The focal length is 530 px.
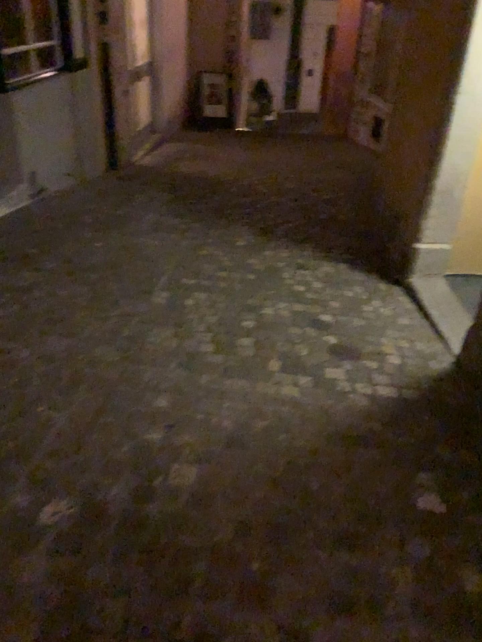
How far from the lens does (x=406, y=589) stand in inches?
55.6

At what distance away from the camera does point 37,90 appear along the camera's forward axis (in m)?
4.41

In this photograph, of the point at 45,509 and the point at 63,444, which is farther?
the point at 63,444

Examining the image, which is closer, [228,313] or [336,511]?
[336,511]

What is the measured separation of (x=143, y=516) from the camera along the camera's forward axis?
1.58m

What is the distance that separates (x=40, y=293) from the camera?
2967 mm

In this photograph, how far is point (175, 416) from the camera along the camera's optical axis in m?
2.07

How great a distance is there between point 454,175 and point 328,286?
3.32 feet

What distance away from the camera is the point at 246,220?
4785mm

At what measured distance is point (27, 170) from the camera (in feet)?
14.8

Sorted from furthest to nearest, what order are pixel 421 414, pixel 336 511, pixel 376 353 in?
1. pixel 376 353
2. pixel 421 414
3. pixel 336 511

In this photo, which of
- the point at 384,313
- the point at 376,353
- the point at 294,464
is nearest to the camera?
the point at 294,464

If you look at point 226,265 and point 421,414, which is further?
point 226,265

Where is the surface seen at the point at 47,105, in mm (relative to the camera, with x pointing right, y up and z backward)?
(-1631, 1772, -4523)

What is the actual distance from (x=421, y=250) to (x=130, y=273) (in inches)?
73.0

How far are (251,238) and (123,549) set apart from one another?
124 inches

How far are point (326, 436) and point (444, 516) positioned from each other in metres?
0.51

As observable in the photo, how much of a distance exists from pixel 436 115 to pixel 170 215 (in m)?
2.45

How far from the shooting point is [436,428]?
209cm

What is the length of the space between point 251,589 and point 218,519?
24 cm

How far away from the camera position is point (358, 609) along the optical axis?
1.37 metres

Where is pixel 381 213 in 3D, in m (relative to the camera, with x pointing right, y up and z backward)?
(1.08, 0.77, -4.09)

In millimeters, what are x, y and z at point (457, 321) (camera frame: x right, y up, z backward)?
(1225, -39, -3012)
